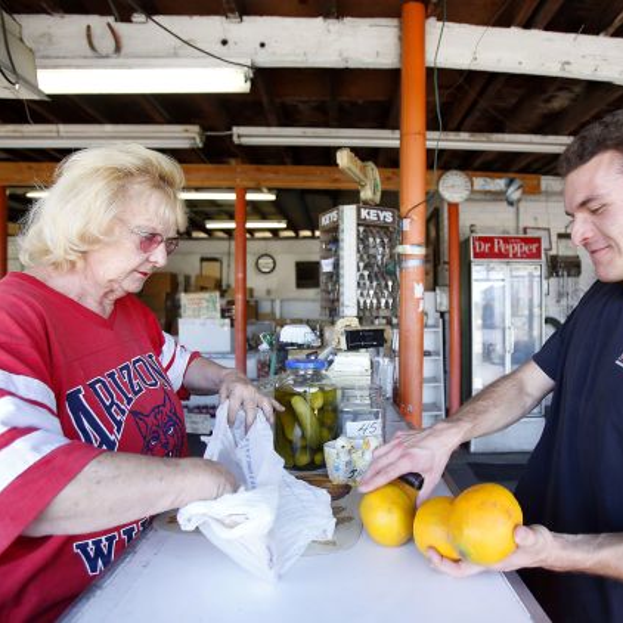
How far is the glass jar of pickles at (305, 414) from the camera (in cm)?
163.4
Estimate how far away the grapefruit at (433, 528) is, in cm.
97.7
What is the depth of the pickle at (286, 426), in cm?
164.1
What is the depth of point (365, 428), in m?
1.556
